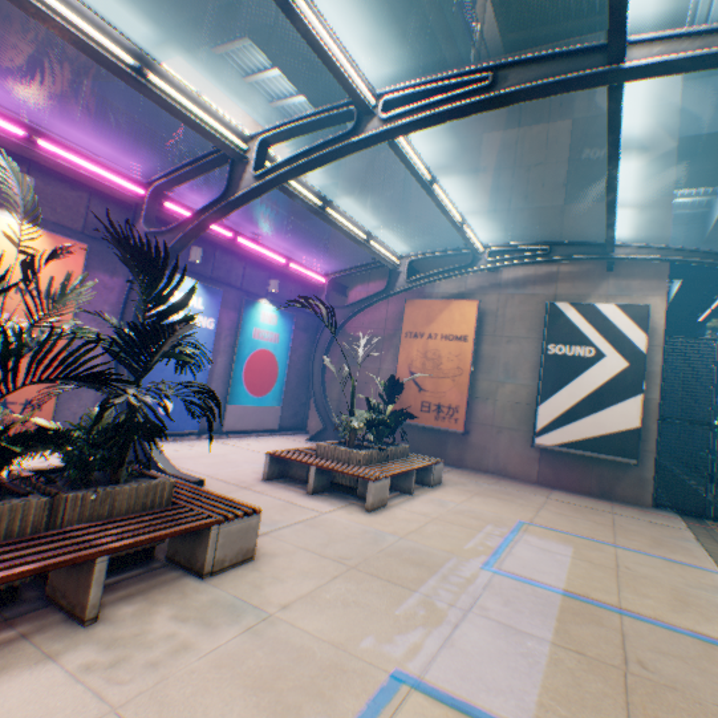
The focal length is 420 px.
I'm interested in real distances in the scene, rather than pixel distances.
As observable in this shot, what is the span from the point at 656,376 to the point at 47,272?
15.5m

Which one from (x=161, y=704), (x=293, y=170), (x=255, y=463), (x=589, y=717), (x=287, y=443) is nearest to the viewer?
(x=161, y=704)

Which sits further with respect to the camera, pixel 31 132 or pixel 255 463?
pixel 255 463

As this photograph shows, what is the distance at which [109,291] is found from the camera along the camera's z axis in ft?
34.4

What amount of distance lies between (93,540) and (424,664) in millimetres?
3065

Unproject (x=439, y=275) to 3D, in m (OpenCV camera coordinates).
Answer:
(2.71, -2.78, 13.88)

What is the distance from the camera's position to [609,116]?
19.9 ft

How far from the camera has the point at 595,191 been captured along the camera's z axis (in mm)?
13139

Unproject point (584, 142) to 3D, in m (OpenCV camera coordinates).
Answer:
(7.46, -7.14, 13.47)

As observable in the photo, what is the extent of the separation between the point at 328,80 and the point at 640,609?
1852cm

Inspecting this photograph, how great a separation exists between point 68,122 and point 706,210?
1206 inches

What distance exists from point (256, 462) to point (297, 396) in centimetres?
623

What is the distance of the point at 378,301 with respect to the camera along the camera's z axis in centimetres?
1510

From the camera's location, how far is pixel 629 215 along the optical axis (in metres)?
12.6

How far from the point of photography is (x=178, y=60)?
54.6 feet

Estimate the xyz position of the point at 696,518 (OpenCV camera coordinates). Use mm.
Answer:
(8976, 4220, 11028)

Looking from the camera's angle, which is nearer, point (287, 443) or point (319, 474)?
point (319, 474)

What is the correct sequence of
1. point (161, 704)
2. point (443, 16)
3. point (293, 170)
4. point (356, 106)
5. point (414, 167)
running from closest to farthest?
1. point (161, 704)
2. point (356, 106)
3. point (293, 170)
4. point (414, 167)
5. point (443, 16)

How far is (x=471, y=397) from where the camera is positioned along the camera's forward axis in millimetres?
14396

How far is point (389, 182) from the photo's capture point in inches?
673

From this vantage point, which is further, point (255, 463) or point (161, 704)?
point (255, 463)

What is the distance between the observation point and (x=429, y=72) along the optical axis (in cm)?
1747

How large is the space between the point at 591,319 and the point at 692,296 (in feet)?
110
